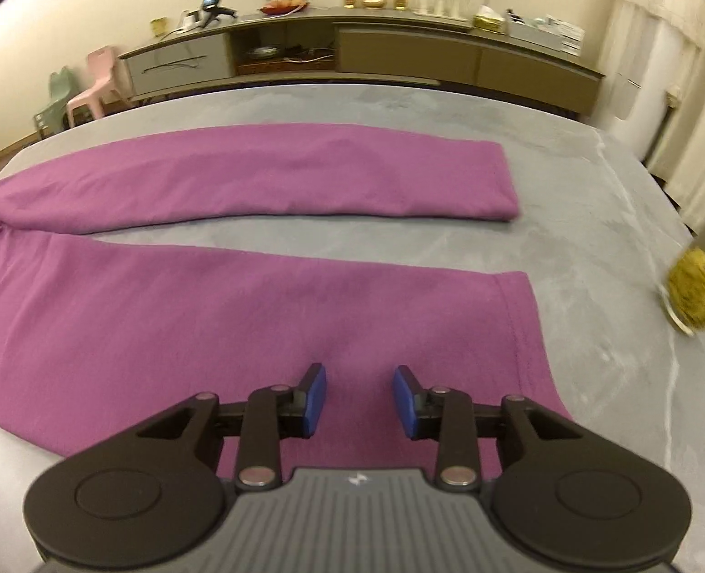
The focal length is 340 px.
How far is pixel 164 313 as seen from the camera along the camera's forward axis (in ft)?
0.607

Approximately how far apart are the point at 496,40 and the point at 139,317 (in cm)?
143.8

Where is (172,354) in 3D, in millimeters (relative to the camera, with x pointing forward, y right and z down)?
(159, -96, 35)

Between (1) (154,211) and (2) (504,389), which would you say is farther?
(1) (154,211)

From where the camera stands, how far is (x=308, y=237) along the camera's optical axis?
223 mm

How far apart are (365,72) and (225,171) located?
47.31 inches

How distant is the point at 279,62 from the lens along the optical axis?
3.960 ft

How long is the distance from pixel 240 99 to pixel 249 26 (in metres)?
1.118

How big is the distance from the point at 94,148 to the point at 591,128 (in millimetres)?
737

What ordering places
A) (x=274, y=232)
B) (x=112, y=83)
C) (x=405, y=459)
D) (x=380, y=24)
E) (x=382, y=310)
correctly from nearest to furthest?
(x=405, y=459)
(x=382, y=310)
(x=274, y=232)
(x=380, y=24)
(x=112, y=83)

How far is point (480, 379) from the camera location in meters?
0.140

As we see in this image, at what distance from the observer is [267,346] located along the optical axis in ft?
0.513

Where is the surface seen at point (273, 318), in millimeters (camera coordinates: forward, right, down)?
(181, -43, 17)

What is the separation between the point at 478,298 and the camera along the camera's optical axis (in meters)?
0.183

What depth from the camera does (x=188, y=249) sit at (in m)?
0.212

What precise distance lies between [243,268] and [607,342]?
0.775 feet

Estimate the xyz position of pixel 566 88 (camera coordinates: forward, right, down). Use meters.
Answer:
(1.030, 0.889, -0.848)

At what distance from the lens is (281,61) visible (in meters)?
1.211

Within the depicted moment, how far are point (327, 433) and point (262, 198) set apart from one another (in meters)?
0.179

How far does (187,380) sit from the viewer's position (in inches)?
5.55

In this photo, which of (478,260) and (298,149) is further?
(298,149)

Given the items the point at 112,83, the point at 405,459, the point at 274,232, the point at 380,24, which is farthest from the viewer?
the point at 112,83

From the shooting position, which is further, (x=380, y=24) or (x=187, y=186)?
(x=380, y=24)
